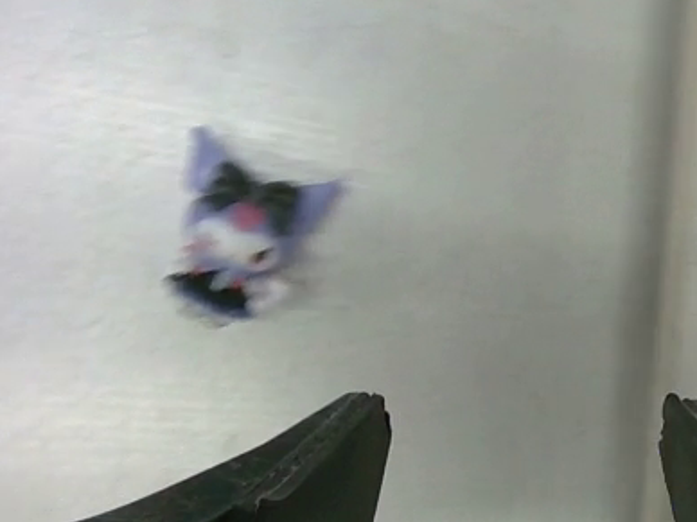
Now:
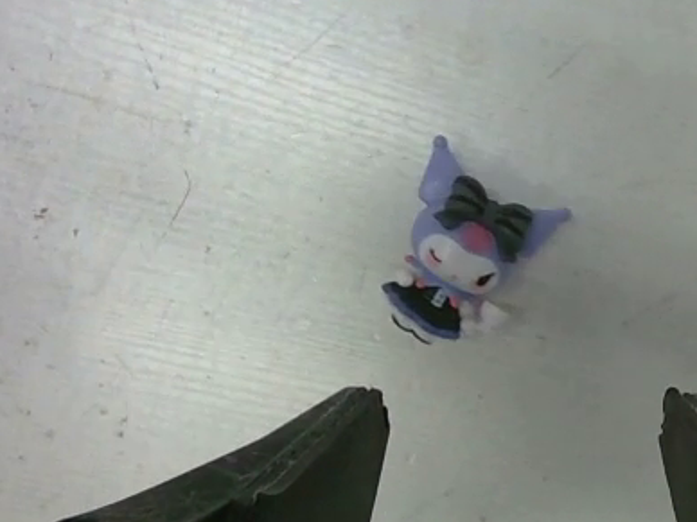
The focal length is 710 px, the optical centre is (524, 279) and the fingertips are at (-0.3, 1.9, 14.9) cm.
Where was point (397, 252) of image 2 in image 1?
[176, 245]
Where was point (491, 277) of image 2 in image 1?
[269, 252]
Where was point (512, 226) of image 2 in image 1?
[280, 202]
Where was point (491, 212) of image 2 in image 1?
[257, 191]
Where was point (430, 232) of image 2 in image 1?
[200, 218]
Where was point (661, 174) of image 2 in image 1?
[426, 138]
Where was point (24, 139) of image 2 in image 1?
out of view
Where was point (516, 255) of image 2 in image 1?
[290, 228]
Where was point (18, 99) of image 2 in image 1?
out of view
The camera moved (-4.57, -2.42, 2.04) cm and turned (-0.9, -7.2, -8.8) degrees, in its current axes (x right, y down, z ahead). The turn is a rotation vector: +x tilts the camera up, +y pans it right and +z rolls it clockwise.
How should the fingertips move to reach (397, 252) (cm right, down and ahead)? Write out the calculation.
In image 1: (176, 245)
Lens distortion: small
With the camera's turn undone = (176, 245) rotated by (0.9, 7.2, 8.8) degrees = (290, 192)
Shift in x = 290 - 397 = -107 px
Pixels from centre = 290 - 524 = -234 px
Depth = (focal length · move right - pixels from centre · move ahead) / shift = (710 · (-4.57) - (-234) · 2.04) / (-107) = (-3244.7 - (-477.36)) / (-107) = -2767.34 / (-107) = 25.9 cm
Right of the camera = (x - centre x) · depth / focal length = (397 - 524) · 25.9 / 710 = -4.6 cm
Down from the camera = (y - centre y) · depth / focal length = (252 - 279) · 25.9 / 710 = -1.0 cm
Offset = (right, down, depth) - fingertips = (-4.6, -1.0, 25.9) - (-0.3, 1.9, 14.9) = (-4.3, -2.9, 11.0) cm
Is that point where the fingertips would close? no
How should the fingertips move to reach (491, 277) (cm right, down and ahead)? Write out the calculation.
In image 1: (269, 252)
Lens distortion: small
With the camera's turn undone = (269, 252) rotated by (0.9, 7.2, 8.8) degrees = (373, 211)
Shift in x = 373 - 491 = -118 px
Pixels from centre = 373 - 524 = -151 px
Depth = (focal length · move right - pixels from centre · move ahead) / shift = (710 · (-4.57) - (-151) · 2.04) / (-118) = (-3244.7 - (-308.04)) / (-118) = -2936.66 / (-118) = 24.9 cm
Right of the camera = (x - centre x) · depth / focal length = (491 - 524) · 24.9 / 710 = -1.2 cm
Down from the camera = (y - centre y) · depth / focal length = (277 - 279) · 24.9 / 710 = -0.1 cm
Offset = (right, down, depth) - fingertips = (-1.2, -0.1, 24.9) - (-0.3, 1.9, 14.9) = (-0.9, -2.0, 10.0) cm
Is that point where the fingertips would close? no
